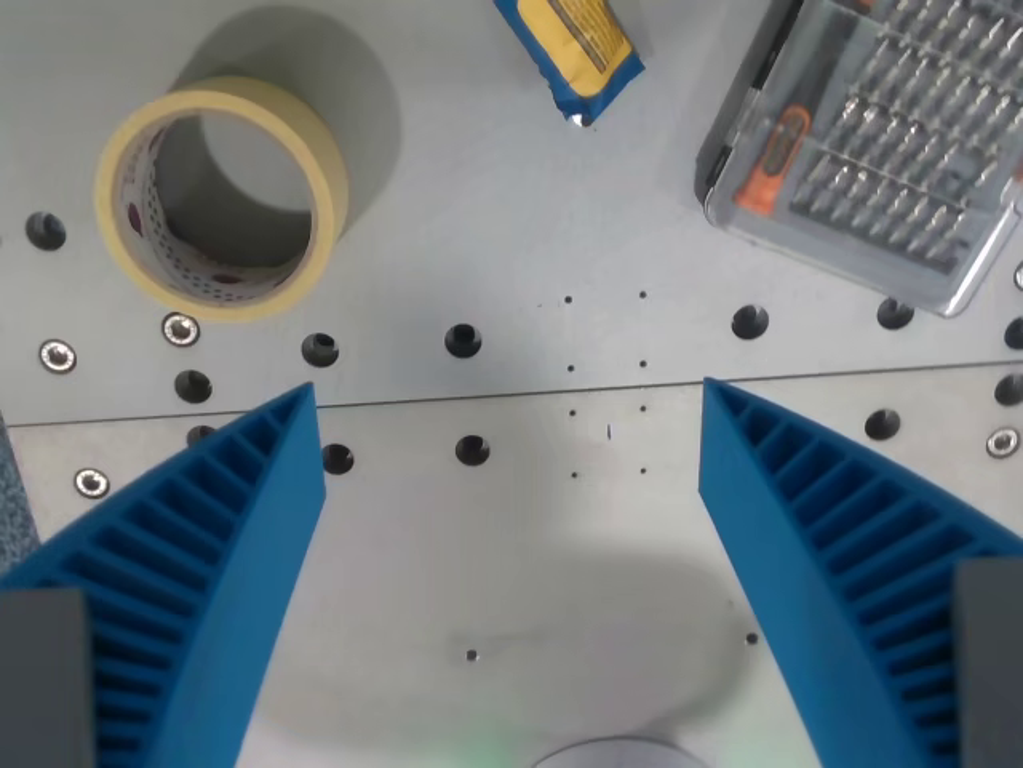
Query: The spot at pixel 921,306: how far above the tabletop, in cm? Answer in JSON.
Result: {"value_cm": 1.7}
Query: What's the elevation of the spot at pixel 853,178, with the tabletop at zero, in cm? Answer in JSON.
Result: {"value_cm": 1.8}
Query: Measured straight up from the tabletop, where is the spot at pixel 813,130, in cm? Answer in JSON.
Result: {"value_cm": 1.8}
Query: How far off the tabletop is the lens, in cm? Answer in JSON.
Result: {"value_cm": 44.2}
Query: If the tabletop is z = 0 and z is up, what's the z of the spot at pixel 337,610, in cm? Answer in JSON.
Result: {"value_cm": 0.0}
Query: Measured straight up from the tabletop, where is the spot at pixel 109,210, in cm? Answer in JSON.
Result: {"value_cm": 5.0}
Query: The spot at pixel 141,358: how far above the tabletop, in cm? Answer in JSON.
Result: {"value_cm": 0.0}
